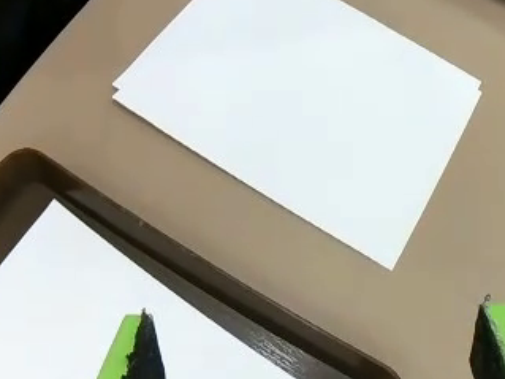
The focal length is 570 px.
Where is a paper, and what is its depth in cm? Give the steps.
Location: (287, 86)
Opposite edges: (173, 20), (439, 178)
Span in the image = sqrt((439 - 173)^2 + (178 - 20)^2) = 309 px
Physical span ≈ 30.2 cm
Depth = focal length * physical span / span in the image = 570 * 30.2 / 309 = 55.7 cm
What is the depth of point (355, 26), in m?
0.58
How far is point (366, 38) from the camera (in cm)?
57.3
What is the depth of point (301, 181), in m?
0.50
